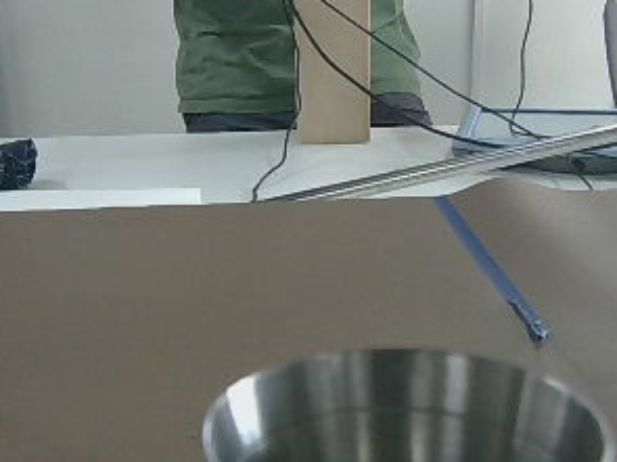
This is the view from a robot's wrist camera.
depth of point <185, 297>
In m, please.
Approximately 0.521 metres.
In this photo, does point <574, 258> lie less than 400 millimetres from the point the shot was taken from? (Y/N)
N
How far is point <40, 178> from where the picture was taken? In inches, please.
It's about 44.9 inches away.
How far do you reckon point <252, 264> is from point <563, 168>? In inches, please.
Close to 25.0 inches.
